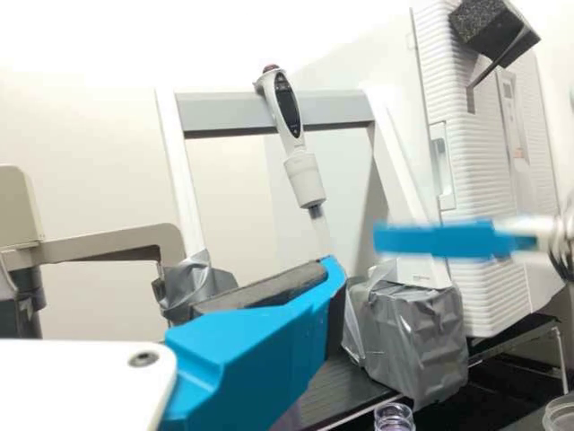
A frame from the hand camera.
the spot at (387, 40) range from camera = 53.1 cm
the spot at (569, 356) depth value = 67.3 cm
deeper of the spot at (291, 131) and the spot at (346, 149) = the spot at (346, 149)
